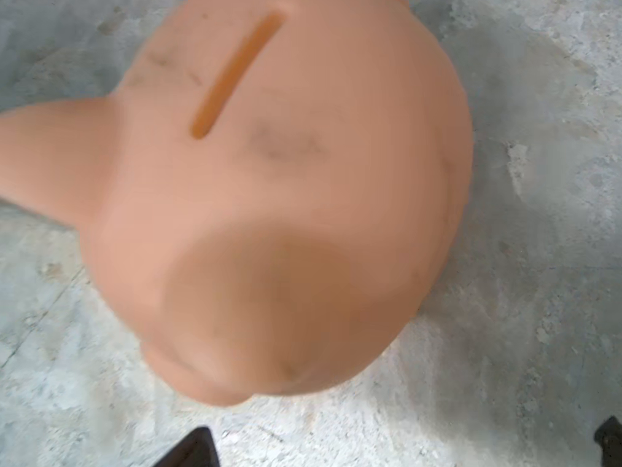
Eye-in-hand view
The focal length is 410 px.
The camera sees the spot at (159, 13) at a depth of 23 cm.
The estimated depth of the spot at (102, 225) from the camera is 11 cm.
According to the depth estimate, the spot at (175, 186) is 10 cm from the camera.
